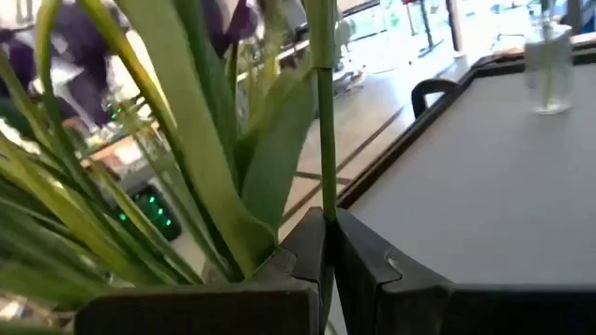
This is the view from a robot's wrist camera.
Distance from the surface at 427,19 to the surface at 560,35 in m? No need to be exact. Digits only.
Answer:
4.3
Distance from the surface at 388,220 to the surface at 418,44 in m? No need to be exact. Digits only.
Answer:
4.5
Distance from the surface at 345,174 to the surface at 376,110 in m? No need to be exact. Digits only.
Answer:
1.2
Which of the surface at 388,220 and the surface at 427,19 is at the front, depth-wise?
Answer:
surface at 388,220
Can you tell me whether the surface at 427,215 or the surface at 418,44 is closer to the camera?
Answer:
surface at 427,215
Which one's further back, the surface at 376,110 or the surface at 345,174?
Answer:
surface at 376,110
